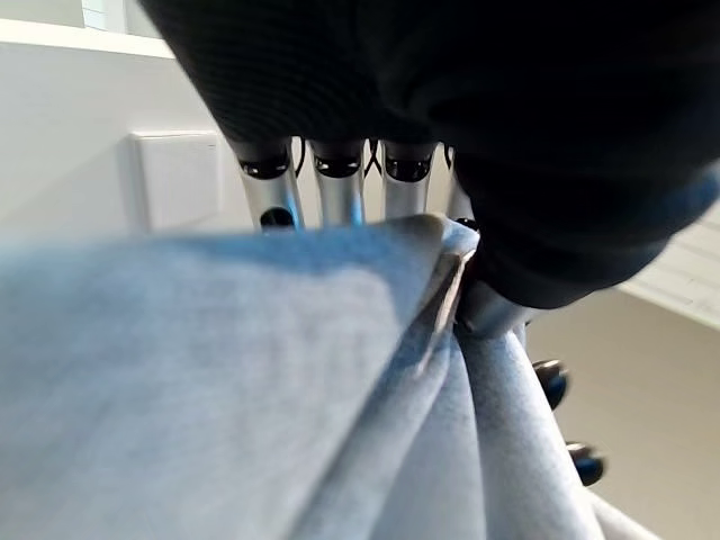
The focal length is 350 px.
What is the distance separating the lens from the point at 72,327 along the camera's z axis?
0.08 metres

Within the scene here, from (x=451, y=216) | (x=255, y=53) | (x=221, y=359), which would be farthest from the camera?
(x=451, y=216)

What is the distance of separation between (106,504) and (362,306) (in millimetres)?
66

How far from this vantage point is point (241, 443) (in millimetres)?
76

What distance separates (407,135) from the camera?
0.09m

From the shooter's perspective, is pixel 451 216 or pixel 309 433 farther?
pixel 451 216

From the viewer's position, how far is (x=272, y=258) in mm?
99

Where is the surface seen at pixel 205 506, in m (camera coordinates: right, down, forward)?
(-0.031, 0.042, 0.068)

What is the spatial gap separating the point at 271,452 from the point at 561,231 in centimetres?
7.3

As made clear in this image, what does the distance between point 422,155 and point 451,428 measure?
85 mm

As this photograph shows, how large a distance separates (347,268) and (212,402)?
0.156 ft

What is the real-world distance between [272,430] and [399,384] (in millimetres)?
33

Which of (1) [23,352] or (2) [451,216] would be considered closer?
(1) [23,352]

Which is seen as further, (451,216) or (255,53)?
(451,216)

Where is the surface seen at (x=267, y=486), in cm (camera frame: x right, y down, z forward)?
(-2.1, 4.0, 7.3)

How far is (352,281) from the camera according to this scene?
0.10 metres

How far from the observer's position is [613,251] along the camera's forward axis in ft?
0.21

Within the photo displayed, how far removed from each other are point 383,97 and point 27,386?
0.311ft

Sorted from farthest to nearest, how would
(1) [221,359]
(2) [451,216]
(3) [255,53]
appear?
(2) [451,216]
(1) [221,359]
(3) [255,53]

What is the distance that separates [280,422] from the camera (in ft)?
0.26

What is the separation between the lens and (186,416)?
0.248 feet

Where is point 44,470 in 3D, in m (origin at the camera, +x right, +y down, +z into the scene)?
(-0.062, 0.034, 0.067)

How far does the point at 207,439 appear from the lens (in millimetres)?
75
